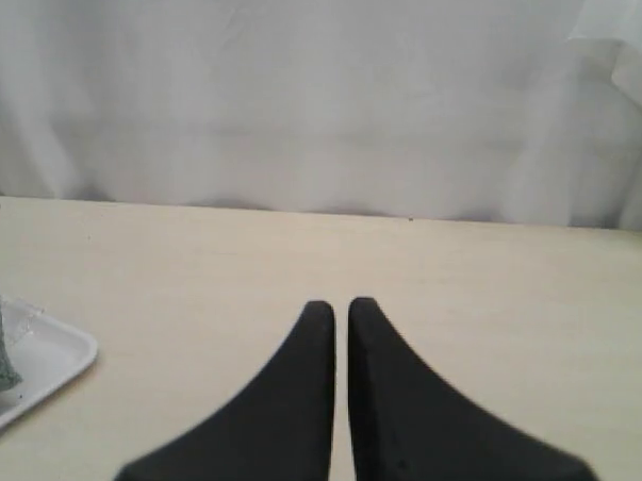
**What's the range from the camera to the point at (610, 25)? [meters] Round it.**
0.58 meters.

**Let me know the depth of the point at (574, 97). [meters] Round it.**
0.64 meters.

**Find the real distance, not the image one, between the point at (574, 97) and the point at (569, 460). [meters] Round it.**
0.67 meters.

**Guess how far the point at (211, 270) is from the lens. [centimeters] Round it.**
58 centimeters.

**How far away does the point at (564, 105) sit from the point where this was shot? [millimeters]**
643 millimeters.

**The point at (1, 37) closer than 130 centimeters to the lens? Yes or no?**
Yes.

